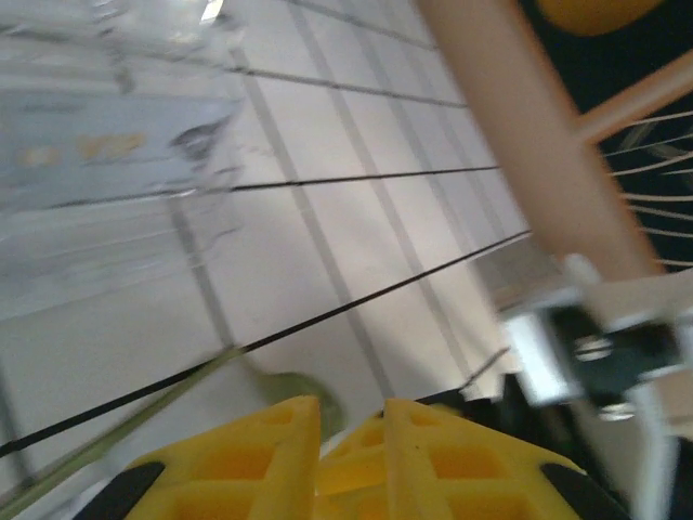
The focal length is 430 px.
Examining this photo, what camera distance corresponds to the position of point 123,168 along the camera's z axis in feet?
0.626

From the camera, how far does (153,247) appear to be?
228 millimetres

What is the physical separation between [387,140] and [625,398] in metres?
0.358

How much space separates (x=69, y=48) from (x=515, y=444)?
29.4 centimetres

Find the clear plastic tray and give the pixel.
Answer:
(162, 38)

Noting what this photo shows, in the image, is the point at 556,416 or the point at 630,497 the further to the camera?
the point at 556,416

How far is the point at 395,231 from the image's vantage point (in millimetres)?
383

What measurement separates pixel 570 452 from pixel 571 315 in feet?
0.207

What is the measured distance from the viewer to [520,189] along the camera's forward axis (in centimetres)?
63.9

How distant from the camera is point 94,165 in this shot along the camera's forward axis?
179 mm

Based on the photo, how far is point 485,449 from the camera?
70 millimetres

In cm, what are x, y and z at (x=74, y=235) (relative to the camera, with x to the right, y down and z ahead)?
(-13.0, -1.3, 20.4)

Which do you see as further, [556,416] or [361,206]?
[361,206]

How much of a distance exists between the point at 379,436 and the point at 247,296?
4.77 inches

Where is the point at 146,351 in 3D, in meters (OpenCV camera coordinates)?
(-0.096, 0.043, 0.206)

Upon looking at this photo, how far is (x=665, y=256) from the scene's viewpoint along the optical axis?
1.791ft

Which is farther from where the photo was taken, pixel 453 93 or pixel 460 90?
pixel 460 90

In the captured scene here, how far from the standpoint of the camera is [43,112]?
148 millimetres
